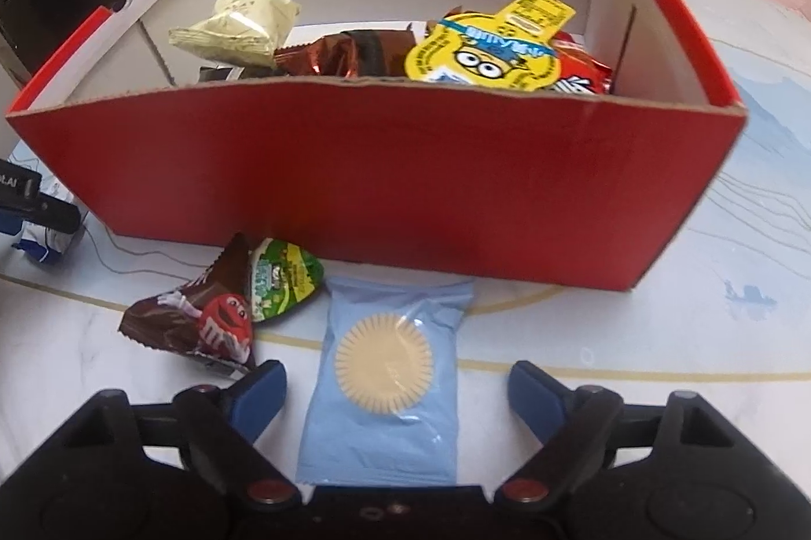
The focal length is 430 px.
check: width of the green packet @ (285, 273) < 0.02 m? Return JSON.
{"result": false}

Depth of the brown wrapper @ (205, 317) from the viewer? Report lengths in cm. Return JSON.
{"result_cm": 15}

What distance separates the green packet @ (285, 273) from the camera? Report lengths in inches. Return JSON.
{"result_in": 7}

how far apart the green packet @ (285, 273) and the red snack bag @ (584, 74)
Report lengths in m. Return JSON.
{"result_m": 0.16}

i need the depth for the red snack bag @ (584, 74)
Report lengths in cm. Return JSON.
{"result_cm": 16}

